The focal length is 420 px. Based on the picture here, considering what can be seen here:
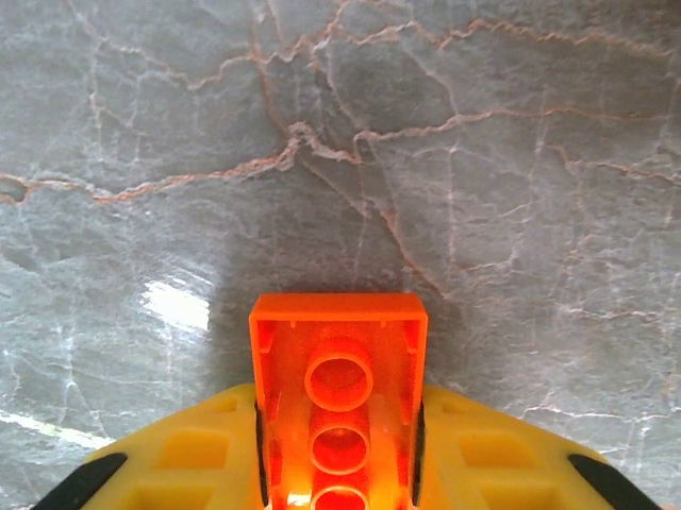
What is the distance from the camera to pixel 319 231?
8.3cm

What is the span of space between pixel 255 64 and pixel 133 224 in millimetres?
39

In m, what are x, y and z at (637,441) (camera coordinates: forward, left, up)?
(0.100, -0.071, -0.046)

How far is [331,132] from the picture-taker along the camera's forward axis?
7.7 cm

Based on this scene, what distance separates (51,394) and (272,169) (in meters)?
0.07

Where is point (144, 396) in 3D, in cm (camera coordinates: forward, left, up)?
(9.5, 4.6, -3.3)

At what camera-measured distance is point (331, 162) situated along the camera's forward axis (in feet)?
0.26

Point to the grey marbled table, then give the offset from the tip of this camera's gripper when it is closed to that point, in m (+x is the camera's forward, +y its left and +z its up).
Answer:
[478,160], offset (-0.014, -0.025, 0.053)

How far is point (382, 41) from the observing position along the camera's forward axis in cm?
7.3

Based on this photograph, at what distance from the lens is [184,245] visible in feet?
0.28

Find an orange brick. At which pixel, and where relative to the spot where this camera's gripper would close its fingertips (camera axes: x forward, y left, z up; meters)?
(338,360), offset (-0.009, 0.002, 0.013)

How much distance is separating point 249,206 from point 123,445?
4.6cm

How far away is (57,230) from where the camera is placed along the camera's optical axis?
0.08 meters

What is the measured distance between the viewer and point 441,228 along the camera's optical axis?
0.273 feet

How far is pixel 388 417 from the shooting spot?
0.290 ft

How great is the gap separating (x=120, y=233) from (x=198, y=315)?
23mm
